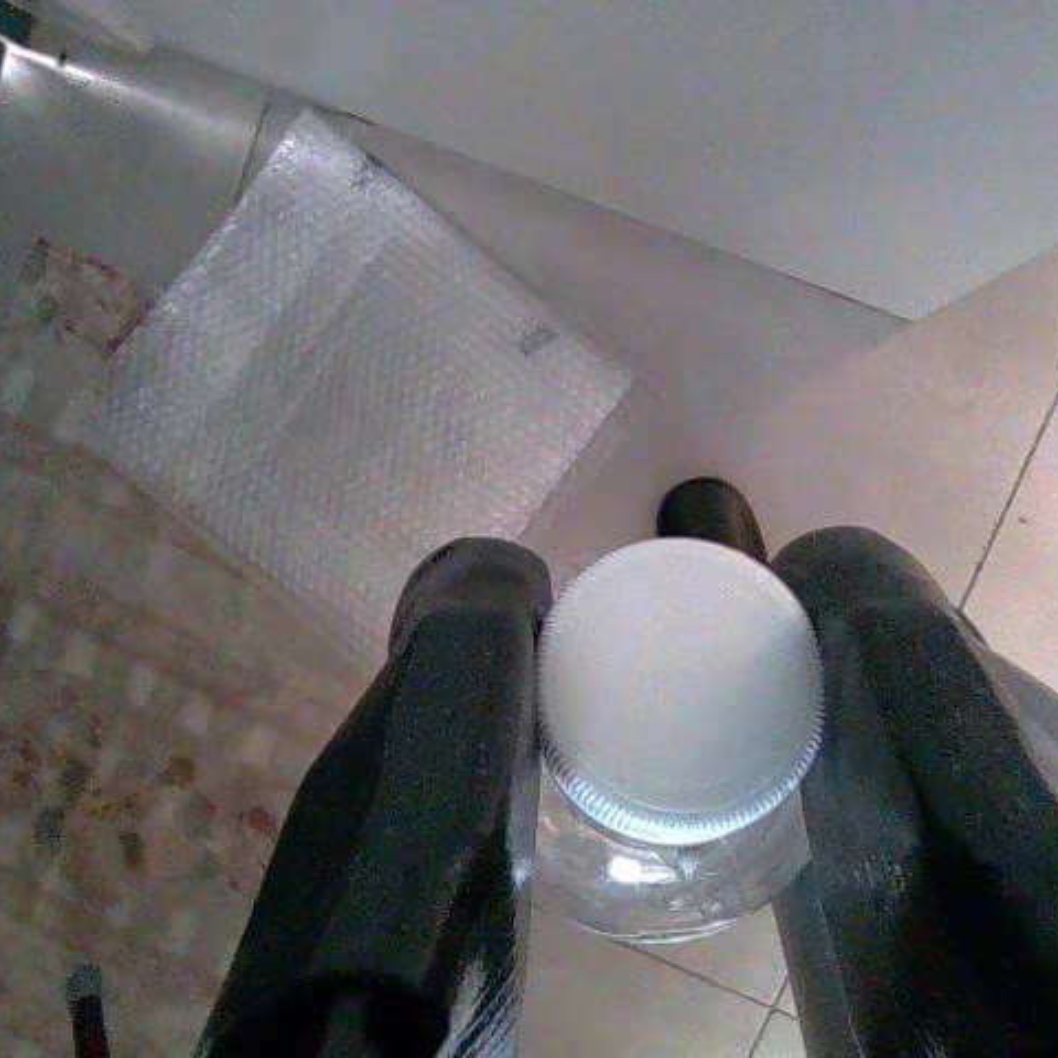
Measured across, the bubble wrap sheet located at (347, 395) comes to 12 inches.
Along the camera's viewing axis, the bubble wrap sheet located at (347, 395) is 25 inches out.
